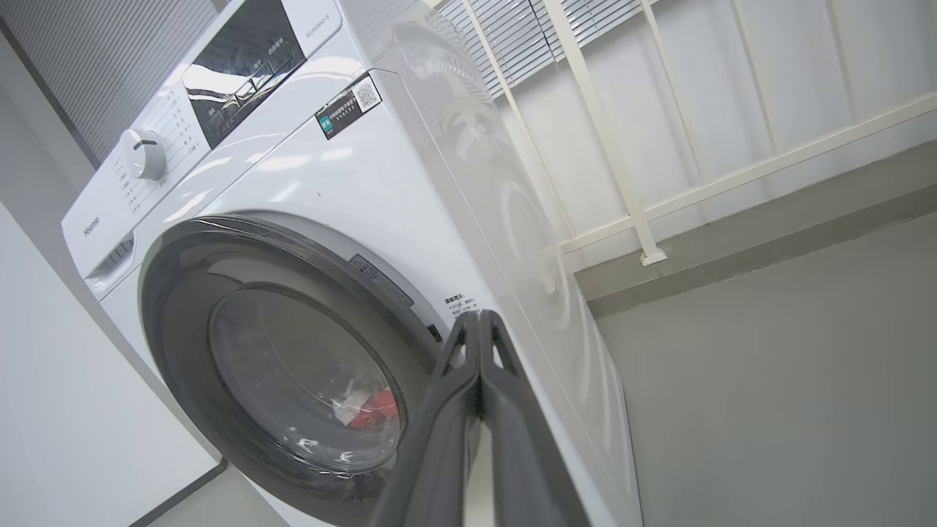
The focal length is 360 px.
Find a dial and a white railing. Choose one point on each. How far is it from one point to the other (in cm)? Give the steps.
Dial: pixel (143, 154), depth ≈ 35.4 cm
White railing: pixel (637, 220), depth ≈ 118.7 cm
Gap across the image ≈ 89.5 cm
Depth gap = 118.7 - 35.4 = 83.3 cm
Straight-line distance = √(gap across the image² + depth gap²) = √(89.5² + 83.3²) = 122.3 cm
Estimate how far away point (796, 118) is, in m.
1.01
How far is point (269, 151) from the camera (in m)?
0.34
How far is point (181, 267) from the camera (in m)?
0.40
